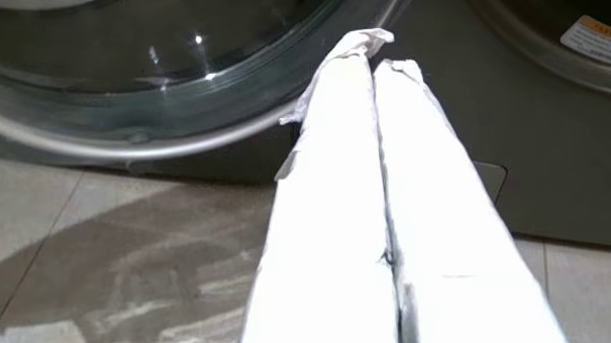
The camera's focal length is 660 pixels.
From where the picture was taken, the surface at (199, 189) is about 39.2 inches away.
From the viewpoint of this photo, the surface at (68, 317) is 33.5 inches away.
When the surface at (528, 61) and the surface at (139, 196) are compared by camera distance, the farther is the surface at (139, 196).
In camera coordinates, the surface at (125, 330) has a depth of 33.1 inches.
